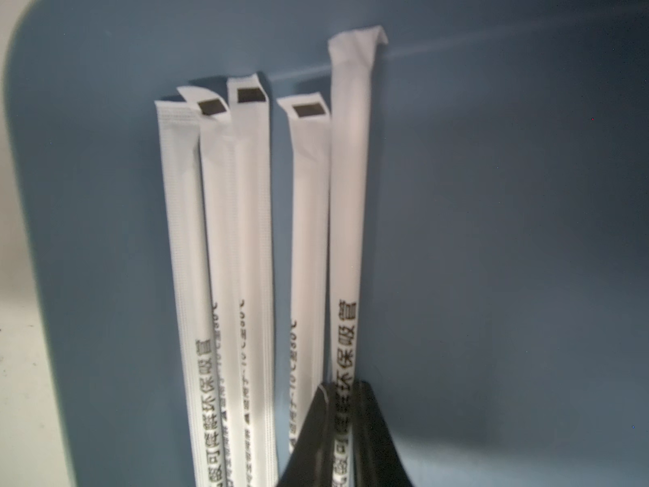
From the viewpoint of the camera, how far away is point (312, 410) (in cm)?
7.9

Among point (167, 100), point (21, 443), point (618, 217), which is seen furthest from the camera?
point (21, 443)

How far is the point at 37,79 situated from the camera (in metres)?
0.078

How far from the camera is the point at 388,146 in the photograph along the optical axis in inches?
3.16

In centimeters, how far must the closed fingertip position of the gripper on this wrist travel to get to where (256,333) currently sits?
3.6

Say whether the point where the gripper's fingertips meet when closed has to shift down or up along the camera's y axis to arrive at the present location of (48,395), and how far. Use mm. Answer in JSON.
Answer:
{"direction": "down", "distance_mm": 21}

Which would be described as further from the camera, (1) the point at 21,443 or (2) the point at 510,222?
(1) the point at 21,443

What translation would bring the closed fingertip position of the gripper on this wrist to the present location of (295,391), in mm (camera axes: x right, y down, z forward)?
(-15, -1, 4)

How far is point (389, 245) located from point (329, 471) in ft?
0.199

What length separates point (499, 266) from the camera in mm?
77

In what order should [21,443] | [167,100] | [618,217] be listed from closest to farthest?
[618,217]
[167,100]
[21,443]

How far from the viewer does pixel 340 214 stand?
86 mm

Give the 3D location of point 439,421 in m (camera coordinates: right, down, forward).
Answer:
(0.038, 0.055, 0.088)

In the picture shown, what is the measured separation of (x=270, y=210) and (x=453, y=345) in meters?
0.071

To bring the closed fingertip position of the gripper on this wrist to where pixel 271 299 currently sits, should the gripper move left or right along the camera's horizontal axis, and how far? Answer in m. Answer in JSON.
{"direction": "left", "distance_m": 0.023}

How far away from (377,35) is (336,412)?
0.108 m

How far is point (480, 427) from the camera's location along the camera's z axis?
0.279ft

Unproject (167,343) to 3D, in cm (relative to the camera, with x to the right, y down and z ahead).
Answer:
(-6.2, 3.7, 11.0)

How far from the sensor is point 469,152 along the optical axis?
75 mm

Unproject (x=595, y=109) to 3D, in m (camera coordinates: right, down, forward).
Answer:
(0.068, -0.031, 0.065)

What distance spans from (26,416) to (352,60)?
224 millimetres

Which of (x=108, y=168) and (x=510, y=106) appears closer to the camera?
(x=510, y=106)

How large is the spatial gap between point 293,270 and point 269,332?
0.080ft

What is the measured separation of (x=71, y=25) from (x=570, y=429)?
17.7cm

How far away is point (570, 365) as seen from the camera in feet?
0.248

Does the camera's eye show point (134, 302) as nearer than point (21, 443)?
Yes

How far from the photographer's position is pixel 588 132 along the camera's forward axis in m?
0.067
